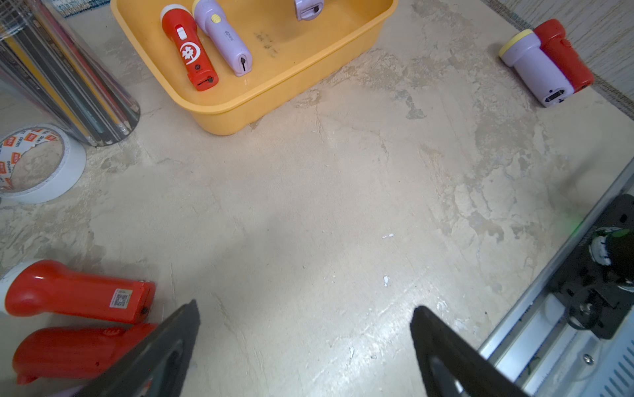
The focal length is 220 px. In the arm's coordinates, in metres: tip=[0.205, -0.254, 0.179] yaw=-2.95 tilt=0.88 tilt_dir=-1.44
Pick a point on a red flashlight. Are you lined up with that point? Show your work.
Red flashlight: pixel (179, 28)
Going straight down, the gripper lands at: (298, 304)
Offset right in the picture ≈ -0.172 m
Offset up in the picture ≈ 0.332 m
Picture right, in the arm's axes = (cos(yaw), sin(yaw)) = (cos(-2.95), sin(-2.95)) = (-0.982, -0.190)
Picture up, in the arm's axes = (-sin(yaw), cos(yaw)) = (0.190, -0.982)
Move = offset right · picture right + offset up · picture up = -0.172 · (-0.982, -0.190) + 0.332 · (0.190, -0.982) = (0.232, -0.293) m
New position = tip + move = (0.205, -0.254) + (0.232, -0.293) = (0.437, -0.547) m
Length of the move = √(0.232² + (-0.293)²) = 0.374 m
Lined up (within 0.02 m)? 0.374 ≥ 0.02, so no
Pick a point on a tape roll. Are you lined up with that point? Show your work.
Tape roll: pixel (60, 181)
Going straight down, the gripper lands at: (298, 304)
Offset right in the picture ≈ -0.282 m
Offset up in the picture ≈ 0.126 m
Picture right, in the arm's axes = (cos(yaw), sin(yaw)) = (cos(-2.95), sin(-2.95)) = (-0.982, -0.190)
Picture up, in the arm's axes = (-sin(yaw), cos(yaw)) = (0.190, -0.982)
Move = offset right · picture right + offset up · picture up = -0.282 · (-0.982, -0.190) + 0.126 · (0.190, -0.982) = (0.301, -0.070) m
New position = tip + move = (0.205, -0.254) + (0.301, -0.070) = (0.506, -0.324) m
Length of the move = √(0.301² + (-0.070)²) = 0.309 m
Lined up (within 0.02 m)? 0.309 ≥ 0.02, so no
